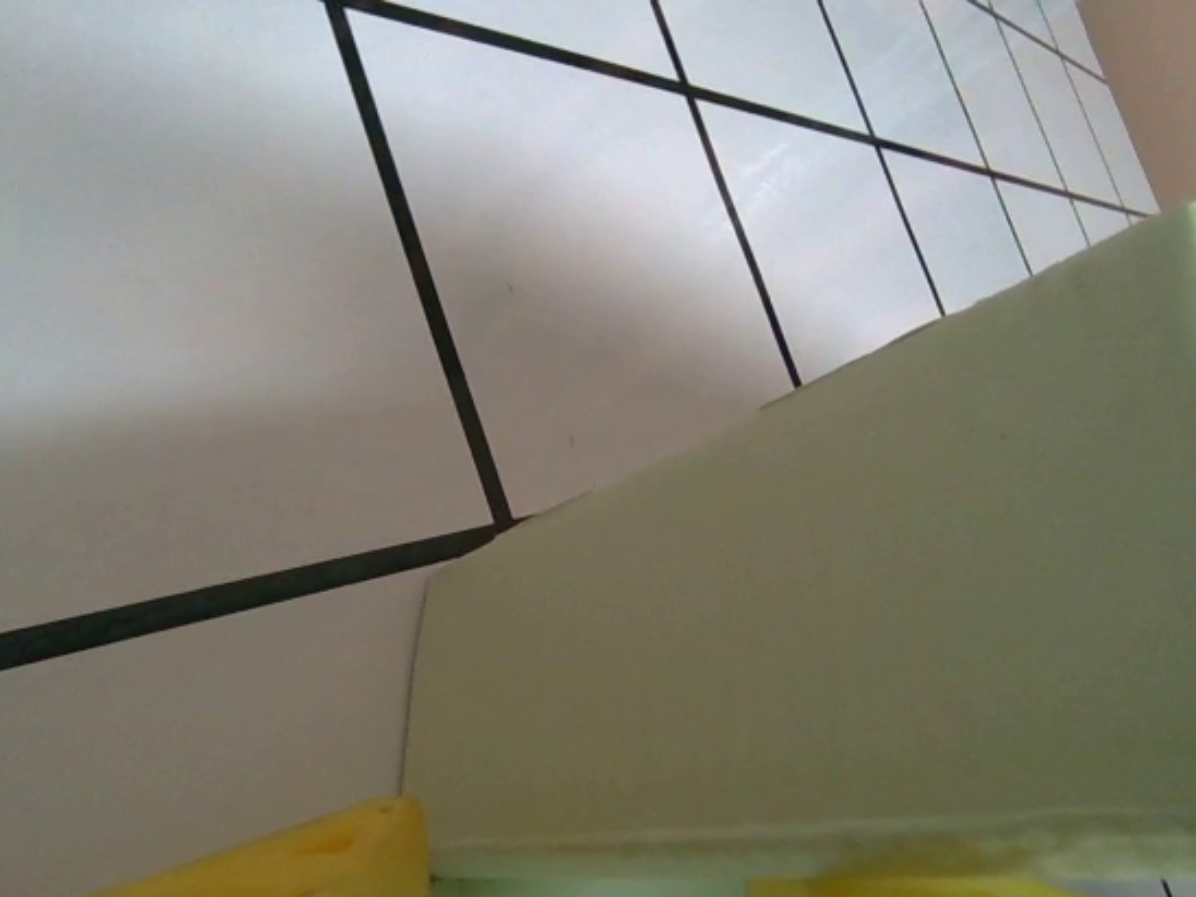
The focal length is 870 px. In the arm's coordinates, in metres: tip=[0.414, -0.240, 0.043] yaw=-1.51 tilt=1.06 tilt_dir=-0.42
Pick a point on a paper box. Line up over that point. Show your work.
Paper box: at (860, 614)
Going straight down, the gripper lands at: (587, 843)
Offset right in the picture: about -0.006 m (measured parallel to the ground, though from here the point appears right of the landing spot)
Offset up in the picture: about 0.014 m
Picture right, in the arm's axes = (cos(yaw), sin(yaw)) = (cos(-1.51), sin(-1.51)) = (0.061, -0.998)
Picture up, in the arm's axes = (-sin(yaw), cos(yaw)) = (0.998, 0.061)
Move = offset right * picture right + offset up * picture up = -0.006 * (0.061, -0.998) + 0.014 * (0.998, 0.061) = (0.014, 0.007) m
New position = tip + move = (0.414, -0.240) + (0.014, 0.007) = (0.428, -0.233) m
Length of the move = sqrt(0.014^2 + 0.007^2) = 0.016 m
Lined up to begin with (within 0.02 m)? 0.016 < 0.02, so yes
